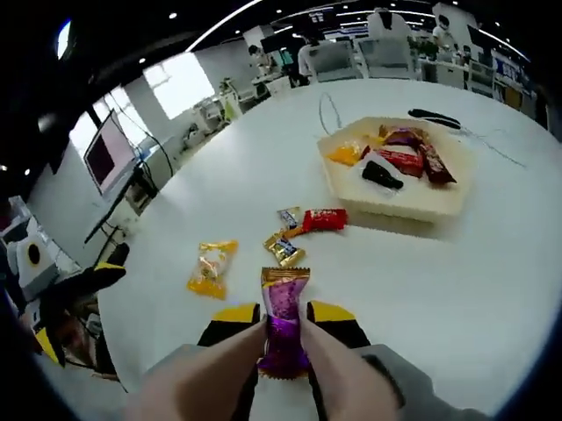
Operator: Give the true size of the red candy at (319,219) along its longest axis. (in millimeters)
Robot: ~45 millimeters
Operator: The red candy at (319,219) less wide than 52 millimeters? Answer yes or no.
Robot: yes
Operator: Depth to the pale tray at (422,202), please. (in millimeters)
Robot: ~153 millimeters
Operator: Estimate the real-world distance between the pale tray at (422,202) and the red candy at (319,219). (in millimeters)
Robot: ~114 millimeters
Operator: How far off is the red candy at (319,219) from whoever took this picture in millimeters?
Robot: ~181 millimeters
